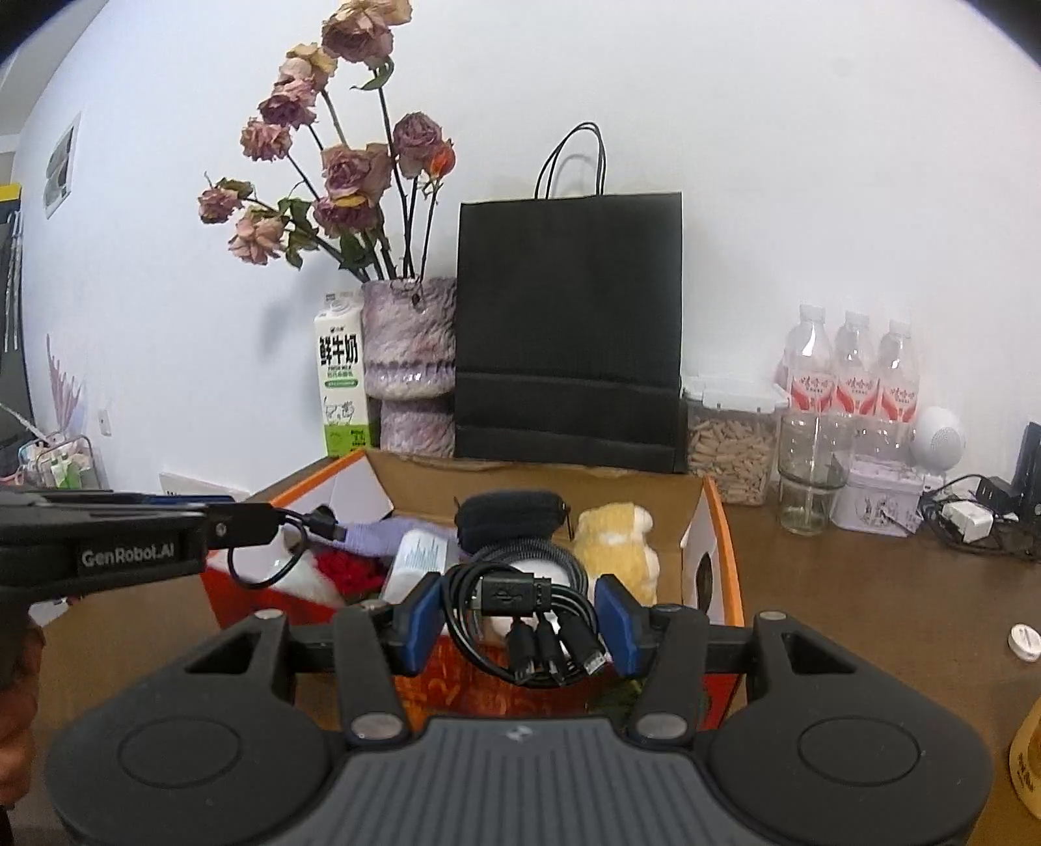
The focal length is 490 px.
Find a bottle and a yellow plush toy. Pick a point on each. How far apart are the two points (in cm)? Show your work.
Bottle: pixel (807, 377), depth: about 47.2 cm
Yellow plush toy: pixel (609, 539), depth: about 32.1 cm
Gap across the image: about 30.4 cm
Depth gap = 47.2 - 32.1 = 15.1 cm
Total distance = sqrt(gap across the image^2 + depth gap^2) = sqrt(30.4^2 + 15.1^2) = 33.9 cm
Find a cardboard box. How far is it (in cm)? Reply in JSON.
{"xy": [370, 483], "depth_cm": 46.4}
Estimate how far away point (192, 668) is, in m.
0.062
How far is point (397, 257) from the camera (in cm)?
54.7
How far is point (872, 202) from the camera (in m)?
0.412
